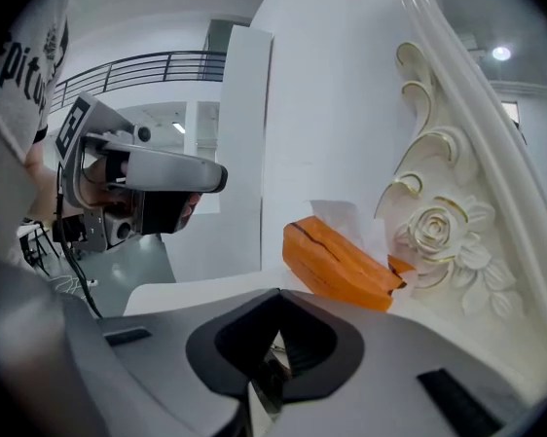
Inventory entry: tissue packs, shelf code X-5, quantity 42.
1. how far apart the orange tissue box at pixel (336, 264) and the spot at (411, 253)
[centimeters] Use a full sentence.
Measured in 3D, the distance from the orange tissue box at pixel (336, 264) to the spot at (411, 253) is 10.1 centimetres.
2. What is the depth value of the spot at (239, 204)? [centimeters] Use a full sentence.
Relative to the camera, the spot at (239, 204) sits at a depth of 81.4 centimetres.
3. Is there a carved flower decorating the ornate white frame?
Yes, a carved rose with leaves decorates the white frame.
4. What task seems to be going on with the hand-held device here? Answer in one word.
Grasping
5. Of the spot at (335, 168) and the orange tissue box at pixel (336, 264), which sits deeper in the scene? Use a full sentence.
Between the spot at (335, 168) and the orange tissue box at pixel (336, 264), the greater distance from the camera belongs to the spot at (335, 168).
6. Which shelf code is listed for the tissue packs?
The tissue packs are listed under shelf code X-5.
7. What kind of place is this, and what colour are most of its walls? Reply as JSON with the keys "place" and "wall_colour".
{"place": "indoor room with an upper-level railing", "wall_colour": "white"}
